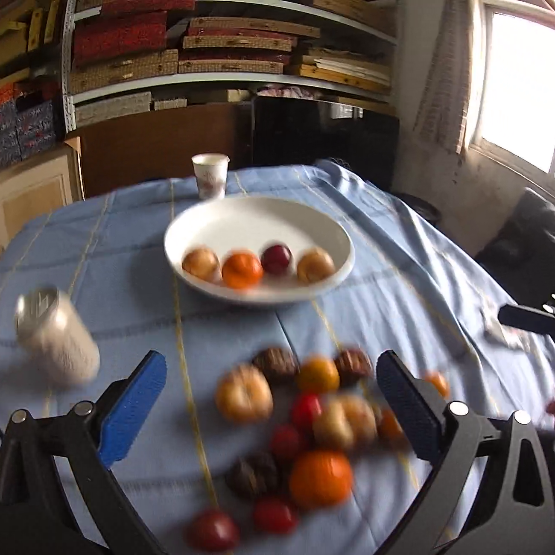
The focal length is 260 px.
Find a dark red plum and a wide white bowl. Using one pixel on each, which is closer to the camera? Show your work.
Dark red plum: pixel (276, 258), depth ≈ 31.0 cm
Wide white bowl: pixel (231, 217), depth ≈ 42.8 cm
Comparison: 31.0 < 42.8
Closer to the camera: dark red plum
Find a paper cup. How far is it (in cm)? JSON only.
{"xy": [211, 175], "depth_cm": 46.7}
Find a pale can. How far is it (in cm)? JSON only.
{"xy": [57, 337], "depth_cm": 15.6}
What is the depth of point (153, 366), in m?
0.10
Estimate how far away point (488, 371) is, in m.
0.23
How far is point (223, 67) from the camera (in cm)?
94.1
